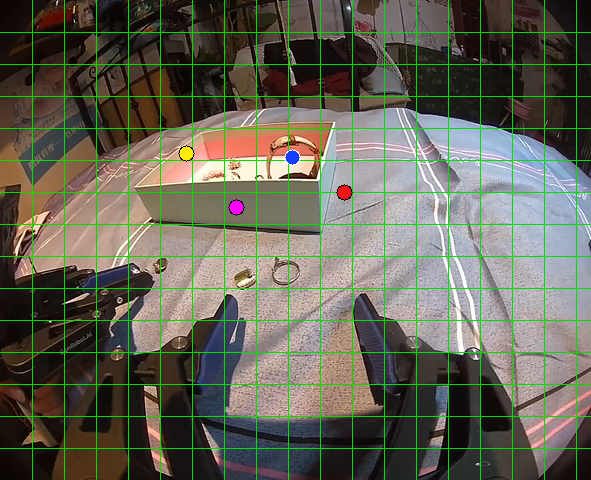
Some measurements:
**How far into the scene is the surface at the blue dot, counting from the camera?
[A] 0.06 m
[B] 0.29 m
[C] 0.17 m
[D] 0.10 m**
B

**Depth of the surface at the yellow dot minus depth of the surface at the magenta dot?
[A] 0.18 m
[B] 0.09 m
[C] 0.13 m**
B

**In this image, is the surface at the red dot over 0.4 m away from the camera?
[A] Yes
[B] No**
B

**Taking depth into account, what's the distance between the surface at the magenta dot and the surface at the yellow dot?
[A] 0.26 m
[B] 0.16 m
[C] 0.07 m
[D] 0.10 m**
B

